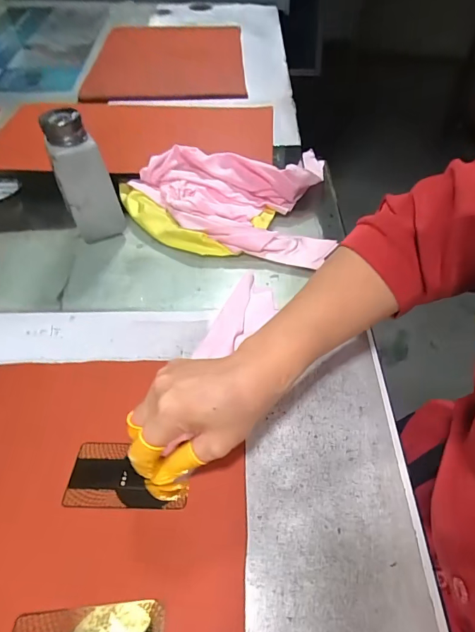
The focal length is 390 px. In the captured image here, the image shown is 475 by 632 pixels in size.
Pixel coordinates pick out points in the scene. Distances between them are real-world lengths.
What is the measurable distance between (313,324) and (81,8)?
1233 millimetres

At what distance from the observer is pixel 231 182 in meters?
0.541

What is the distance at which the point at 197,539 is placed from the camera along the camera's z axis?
25.2cm

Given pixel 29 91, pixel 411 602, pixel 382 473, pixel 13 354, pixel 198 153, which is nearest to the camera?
pixel 411 602

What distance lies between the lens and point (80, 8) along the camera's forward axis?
1.148 meters

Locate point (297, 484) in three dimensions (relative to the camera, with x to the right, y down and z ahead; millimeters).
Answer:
(46, 128, 279)

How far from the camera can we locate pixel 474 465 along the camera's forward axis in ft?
0.656

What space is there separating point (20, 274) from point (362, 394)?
15.64 inches

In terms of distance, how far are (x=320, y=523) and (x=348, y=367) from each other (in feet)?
0.466

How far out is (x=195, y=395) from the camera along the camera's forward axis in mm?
252

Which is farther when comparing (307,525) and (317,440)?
(317,440)

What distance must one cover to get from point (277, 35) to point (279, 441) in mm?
1033

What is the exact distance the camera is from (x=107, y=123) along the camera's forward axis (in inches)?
30.15

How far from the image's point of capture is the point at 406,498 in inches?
10.45

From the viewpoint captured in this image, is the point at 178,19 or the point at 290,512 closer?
the point at 290,512

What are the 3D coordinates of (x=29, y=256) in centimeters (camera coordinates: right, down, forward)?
(-24.1, -6.4, 50.4)

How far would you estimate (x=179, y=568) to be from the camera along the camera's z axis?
240 millimetres

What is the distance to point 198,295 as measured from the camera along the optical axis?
1.428 ft

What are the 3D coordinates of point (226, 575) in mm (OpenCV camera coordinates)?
(-6, 169, 238)

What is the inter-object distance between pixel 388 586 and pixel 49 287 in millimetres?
436

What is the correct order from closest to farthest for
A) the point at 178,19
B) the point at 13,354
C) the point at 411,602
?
the point at 411,602 → the point at 13,354 → the point at 178,19

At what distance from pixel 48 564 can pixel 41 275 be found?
1.056ft

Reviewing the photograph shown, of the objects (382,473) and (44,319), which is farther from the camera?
(44,319)
